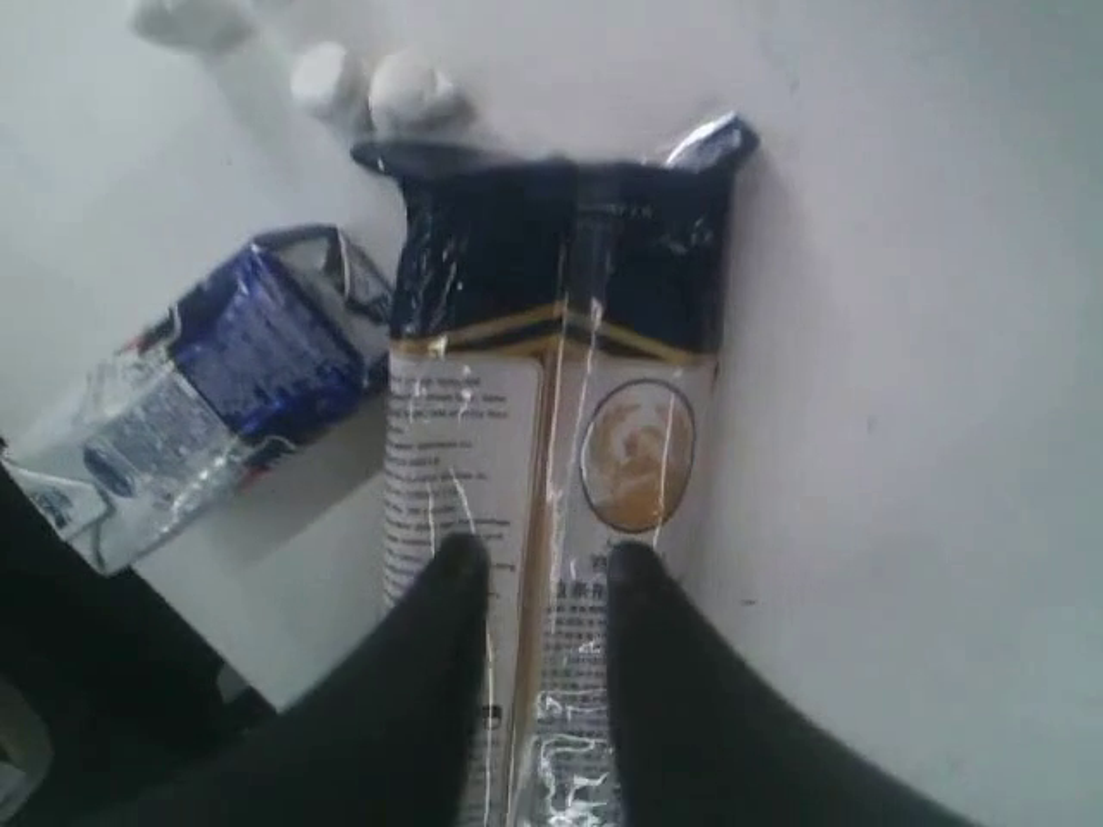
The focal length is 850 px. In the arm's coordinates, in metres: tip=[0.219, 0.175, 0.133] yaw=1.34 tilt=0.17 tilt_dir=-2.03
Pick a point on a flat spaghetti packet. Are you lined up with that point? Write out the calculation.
Flat spaghetti packet: pixel (554, 416)
Where the gripper would land: (605, 392)
Gap right in the image: about -0.012 m
Gap up in the image: about -0.006 m
Image right, in the arm's axes = (cos(yaw), sin(yaw)) = (cos(1.34), sin(1.34)) = (0.229, 0.973)
Image up, in the arm's axes = (-sin(yaw), cos(yaw)) = (-0.973, 0.229)
Move = gap right * image right + gap up * image up = -0.012 * (0.229, 0.973) + (-0.006) * (-0.973, 0.229) = (0.003, -0.013) m
New position = tip + move = (0.219, 0.175) + (0.003, -0.013) = (0.222, 0.162) m
Distance to move = sqrt(0.003^2 + (-0.013)^2) = 0.013 m
Lined up (within 0.02 m)? 0.013 < 0.02, so yes
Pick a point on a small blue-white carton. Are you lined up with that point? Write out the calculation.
Small blue-white carton: pixel (216, 390)
Where the gripper would land: (605, 392)
Gap right in the image: about -0.089 m
Gap up in the image: about 0.001 m
Image right, in the arm's axes = (cos(yaw), sin(yaw)) = (cos(1.34), sin(1.34)) = (0.229, 0.973)
Image up, in the arm's axes = (-sin(yaw), cos(yaw)) = (-0.973, 0.229)
Move = gap right * image right + gap up * image up = -0.089 * (0.229, 0.973) + 0.001 * (-0.973, 0.229) = (-0.021, -0.086) m
New position = tip + move = (0.219, 0.175) + (-0.021, -0.086) = (0.198, 0.089) m
Distance to move = sqrt((-0.021)^2 + (-0.086)^2) = 0.089 m
Lined up (within 0.02 m)? 0.089 >= 0.02, so no
